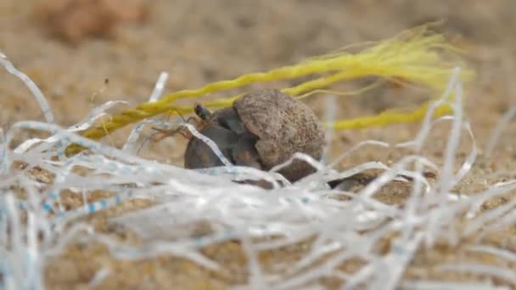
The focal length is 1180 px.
[request] What's the depth to the yellow plastic strand seen at (342, 66) in millimeters? Return JSON.
[reply] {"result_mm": 251}
[request] Camera-to-crab shell seen at (260, 135) range in millimeters? Return JSON.
[reply] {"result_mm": 236}
[request] Need depth of point (444, 234) from the camera. Answer in millimeters. Return JSON.
[reply] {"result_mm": 212}
[request] Guess how far point (44, 200) is from the lens. Answer in millimeters. Return JSON.
[reply] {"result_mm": 222}
[request] More than 100 millimetres between the camera and point (103, 221)? Return JSON.
[reply] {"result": true}
[request] What's the camera's distance to point (3, 179) in millimeters? Return JSON.
[reply] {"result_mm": 231}
